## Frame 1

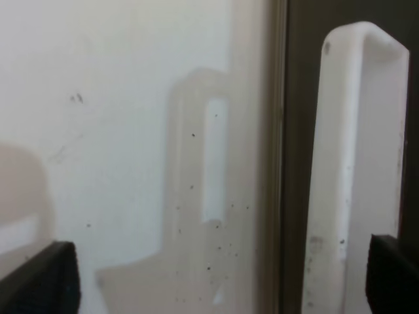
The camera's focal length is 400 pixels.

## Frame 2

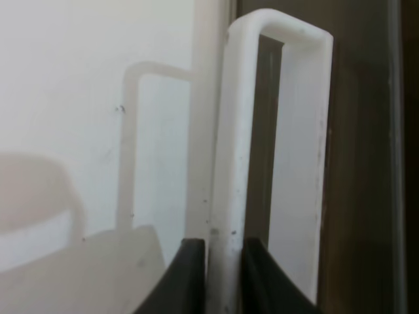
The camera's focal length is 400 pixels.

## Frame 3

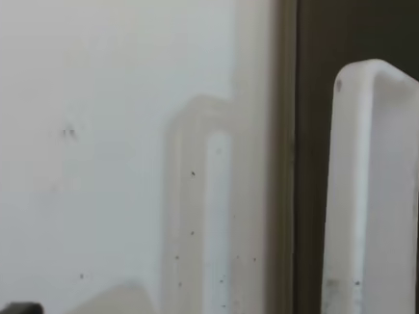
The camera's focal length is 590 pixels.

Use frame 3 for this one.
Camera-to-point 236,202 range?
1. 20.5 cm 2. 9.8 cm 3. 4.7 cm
1. 20.5 cm
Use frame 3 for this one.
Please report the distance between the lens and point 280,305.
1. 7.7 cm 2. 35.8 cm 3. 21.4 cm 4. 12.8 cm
3. 21.4 cm
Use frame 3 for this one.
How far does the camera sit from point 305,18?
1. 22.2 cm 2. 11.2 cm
1. 22.2 cm
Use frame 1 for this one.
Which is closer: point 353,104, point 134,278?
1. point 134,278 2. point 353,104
2. point 353,104
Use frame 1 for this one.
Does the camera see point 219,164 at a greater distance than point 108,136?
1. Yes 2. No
1. Yes
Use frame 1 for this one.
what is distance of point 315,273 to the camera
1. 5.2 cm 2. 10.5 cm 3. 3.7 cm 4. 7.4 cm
2. 10.5 cm
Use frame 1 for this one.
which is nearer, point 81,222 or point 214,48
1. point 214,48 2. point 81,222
2. point 81,222
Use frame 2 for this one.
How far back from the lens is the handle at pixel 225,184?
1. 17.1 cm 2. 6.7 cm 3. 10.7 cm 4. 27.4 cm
3. 10.7 cm
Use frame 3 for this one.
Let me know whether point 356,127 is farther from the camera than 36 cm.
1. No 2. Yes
1. No
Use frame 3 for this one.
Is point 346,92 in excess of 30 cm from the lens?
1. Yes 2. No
2. No
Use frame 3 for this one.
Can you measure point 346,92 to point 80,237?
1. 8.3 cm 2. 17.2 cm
1. 8.3 cm
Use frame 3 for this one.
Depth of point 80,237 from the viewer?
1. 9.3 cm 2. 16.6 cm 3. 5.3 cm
2. 16.6 cm
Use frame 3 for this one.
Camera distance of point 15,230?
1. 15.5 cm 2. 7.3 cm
1. 15.5 cm
